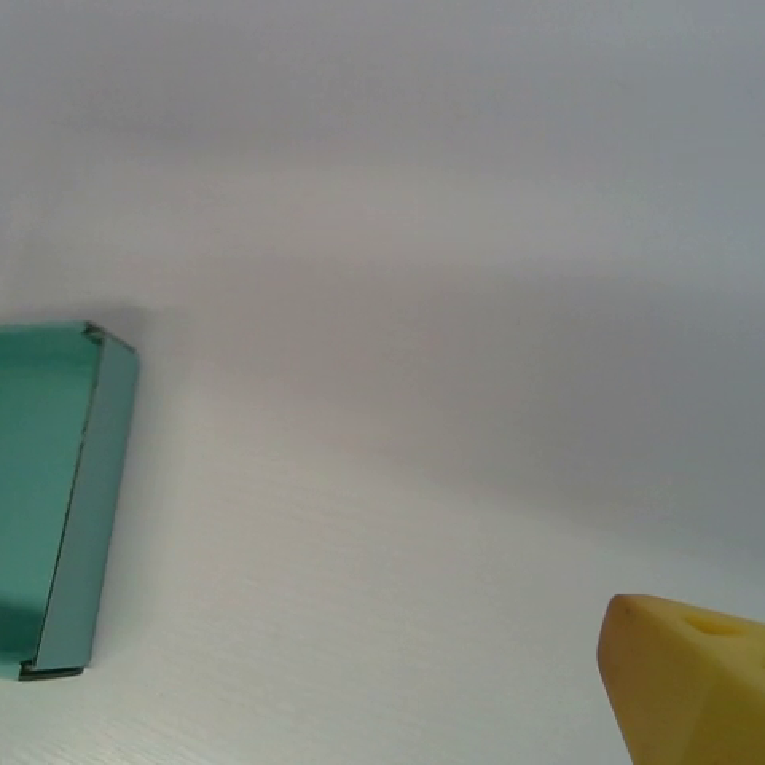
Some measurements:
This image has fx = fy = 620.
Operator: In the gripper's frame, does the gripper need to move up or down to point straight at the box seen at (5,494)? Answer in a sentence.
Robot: To aim directly at the box seen at (5,494), the end effector must shift, in its own frame, down.
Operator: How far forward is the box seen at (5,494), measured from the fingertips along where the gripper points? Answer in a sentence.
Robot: The axial distance from the jaws to the box seen at (5,494) is 18.1 cm.
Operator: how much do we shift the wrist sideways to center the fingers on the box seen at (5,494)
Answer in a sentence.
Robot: I need to move sideways to line up with the box seen at (5,494), and the move is 14.3 cm left.
